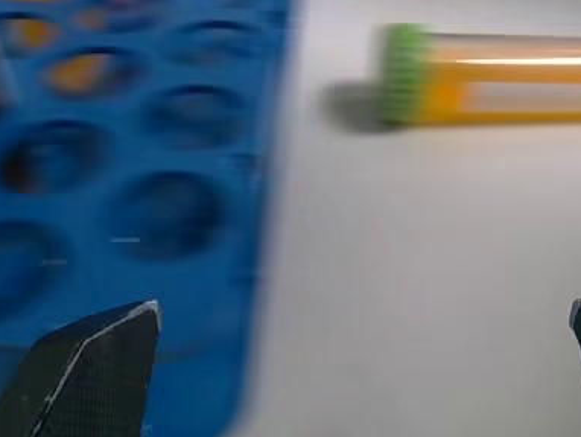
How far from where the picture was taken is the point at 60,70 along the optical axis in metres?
0.182

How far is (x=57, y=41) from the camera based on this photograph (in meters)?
0.191

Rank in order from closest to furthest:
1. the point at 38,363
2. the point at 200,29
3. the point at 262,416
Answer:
the point at 38,363, the point at 262,416, the point at 200,29

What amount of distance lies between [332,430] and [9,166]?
4.13 inches

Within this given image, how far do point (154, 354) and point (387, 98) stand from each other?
159 millimetres

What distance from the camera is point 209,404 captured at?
145mm

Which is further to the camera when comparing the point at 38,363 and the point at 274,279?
the point at 274,279

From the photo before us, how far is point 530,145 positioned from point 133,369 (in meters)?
0.182

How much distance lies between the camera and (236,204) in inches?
5.76

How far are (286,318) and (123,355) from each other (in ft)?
0.289

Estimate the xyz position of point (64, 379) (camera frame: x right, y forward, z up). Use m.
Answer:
(-0.025, 0.068, -0.018)

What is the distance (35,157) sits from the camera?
16.2 centimetres

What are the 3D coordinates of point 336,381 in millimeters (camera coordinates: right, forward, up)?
(12, 156, -43)

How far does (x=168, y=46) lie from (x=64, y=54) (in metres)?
0.031

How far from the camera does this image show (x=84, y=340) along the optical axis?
0.244ft

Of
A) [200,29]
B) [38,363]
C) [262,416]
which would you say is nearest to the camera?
[38,363]

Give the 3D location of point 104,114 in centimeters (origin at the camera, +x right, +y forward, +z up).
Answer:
(-5.0, 16.6, 2.8)

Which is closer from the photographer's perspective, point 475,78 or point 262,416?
point 262,416

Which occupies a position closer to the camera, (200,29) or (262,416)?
(262,416)

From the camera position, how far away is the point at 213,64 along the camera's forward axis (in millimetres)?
185

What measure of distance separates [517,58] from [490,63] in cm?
1.0

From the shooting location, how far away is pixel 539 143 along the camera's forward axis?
22.4 cm

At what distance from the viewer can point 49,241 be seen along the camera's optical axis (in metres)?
0.137
